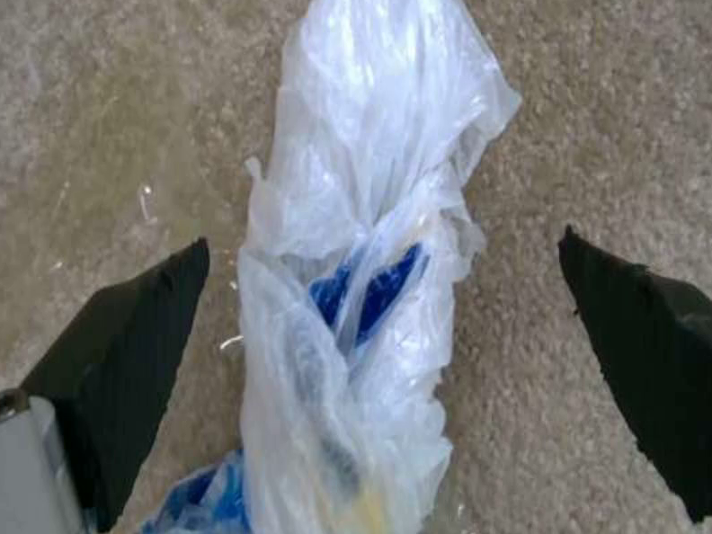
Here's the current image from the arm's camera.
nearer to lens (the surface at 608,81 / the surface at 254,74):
surface at 608,81
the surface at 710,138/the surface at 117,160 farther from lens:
surface at 117,160
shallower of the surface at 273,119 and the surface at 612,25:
surface at 612,25
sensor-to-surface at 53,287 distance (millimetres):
181
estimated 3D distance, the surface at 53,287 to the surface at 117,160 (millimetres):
49
